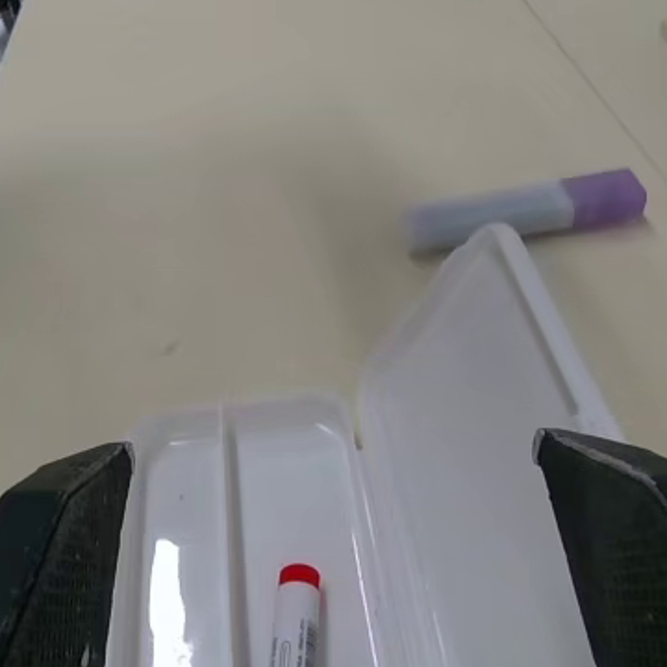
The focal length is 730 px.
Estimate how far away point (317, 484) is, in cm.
26.8
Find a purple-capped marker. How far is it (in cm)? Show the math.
Pixel: (603, 199)
Edge pixels: (410, 232), (645, 192)
Apparent size = sqrt((645 - 410)**2 + (232 - 192)**2) = 238 px
True size ~ 11.1 cm
Distance = focal length * true size / apparent size = 730 * 11.1 / 238 = 34.0 cm
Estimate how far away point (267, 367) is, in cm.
31.1
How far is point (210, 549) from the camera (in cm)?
25.3
